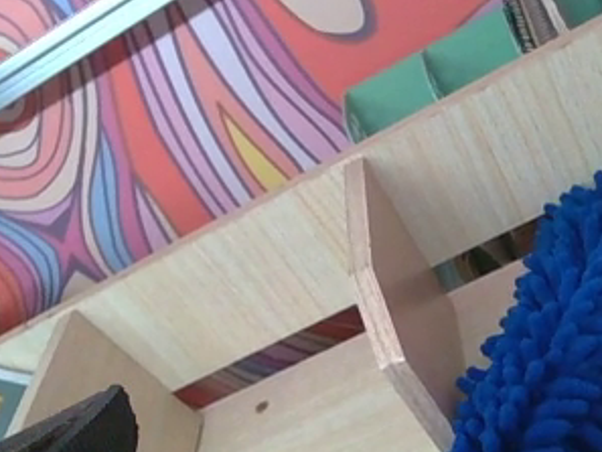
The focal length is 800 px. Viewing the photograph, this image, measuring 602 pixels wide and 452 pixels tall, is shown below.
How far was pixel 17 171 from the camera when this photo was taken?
0.818 meters

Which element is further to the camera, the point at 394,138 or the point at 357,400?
the point at 357,400

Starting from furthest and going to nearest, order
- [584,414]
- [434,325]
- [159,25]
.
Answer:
[159,25] > [434,325] > [584,414]

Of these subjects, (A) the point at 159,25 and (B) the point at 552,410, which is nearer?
(B) the point at 552,410

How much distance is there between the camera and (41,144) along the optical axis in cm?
80.6

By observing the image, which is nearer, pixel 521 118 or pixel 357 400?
pixel 521 118

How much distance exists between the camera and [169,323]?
0.476m

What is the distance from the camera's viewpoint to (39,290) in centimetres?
88.9

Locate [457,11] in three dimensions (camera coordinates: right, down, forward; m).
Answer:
(0.141, -0.191, 0.733)

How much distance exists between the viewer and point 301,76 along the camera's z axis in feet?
2.528

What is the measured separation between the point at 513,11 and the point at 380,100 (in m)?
0.149

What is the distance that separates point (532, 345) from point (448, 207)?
0.368 feet

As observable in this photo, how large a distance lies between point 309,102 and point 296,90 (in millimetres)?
16

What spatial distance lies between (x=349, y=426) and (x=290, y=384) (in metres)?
0.070

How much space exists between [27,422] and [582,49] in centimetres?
32.6

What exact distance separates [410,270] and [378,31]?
1.329 ft

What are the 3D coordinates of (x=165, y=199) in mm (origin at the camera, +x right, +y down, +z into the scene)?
(-134, -24, 838)

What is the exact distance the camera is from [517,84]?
39.1 centimetres

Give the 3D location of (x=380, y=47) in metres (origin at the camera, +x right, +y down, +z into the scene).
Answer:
(0.074, -0.162, 0.754)

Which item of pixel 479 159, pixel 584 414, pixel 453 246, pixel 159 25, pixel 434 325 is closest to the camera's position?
pixel 584 414

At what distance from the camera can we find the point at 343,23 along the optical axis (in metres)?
0.743

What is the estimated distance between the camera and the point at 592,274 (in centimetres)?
34.8

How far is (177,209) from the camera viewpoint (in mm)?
843
